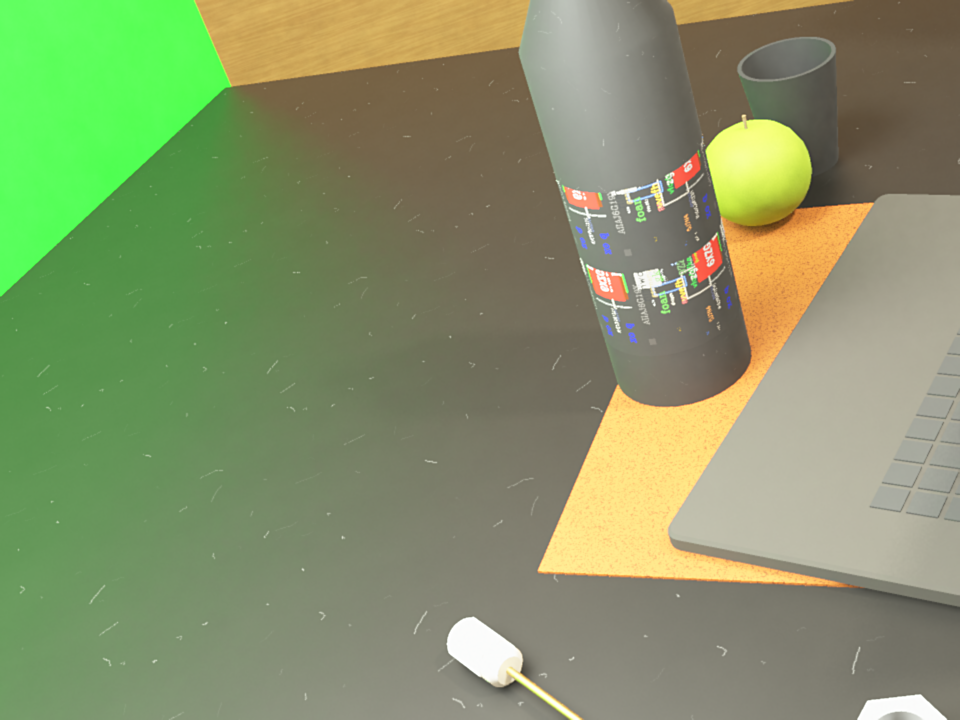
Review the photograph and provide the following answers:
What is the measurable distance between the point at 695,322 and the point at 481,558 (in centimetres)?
18.9

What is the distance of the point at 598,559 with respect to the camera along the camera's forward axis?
2.415ft

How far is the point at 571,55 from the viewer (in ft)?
2.311

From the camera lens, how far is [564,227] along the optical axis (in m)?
1.061

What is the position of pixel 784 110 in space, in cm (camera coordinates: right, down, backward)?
(22.2, -18.2, -97.3)

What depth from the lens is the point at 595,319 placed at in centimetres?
93.8

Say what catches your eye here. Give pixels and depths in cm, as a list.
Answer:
- cup [797,94]: 96.3 cm

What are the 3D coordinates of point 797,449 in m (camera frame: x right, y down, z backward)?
(0.177, 0.050, -0.743)

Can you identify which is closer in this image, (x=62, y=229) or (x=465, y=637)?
(x=465, y=637)

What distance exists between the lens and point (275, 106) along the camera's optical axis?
58.63 inches

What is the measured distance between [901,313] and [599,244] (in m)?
0.197

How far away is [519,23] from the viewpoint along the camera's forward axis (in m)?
3.424

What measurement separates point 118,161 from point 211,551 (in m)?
0.707

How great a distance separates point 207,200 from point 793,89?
2.028ft

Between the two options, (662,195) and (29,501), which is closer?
(662,195)

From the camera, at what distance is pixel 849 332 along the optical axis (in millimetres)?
815

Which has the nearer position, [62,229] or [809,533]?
[809,533]

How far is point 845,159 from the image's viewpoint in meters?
1.016
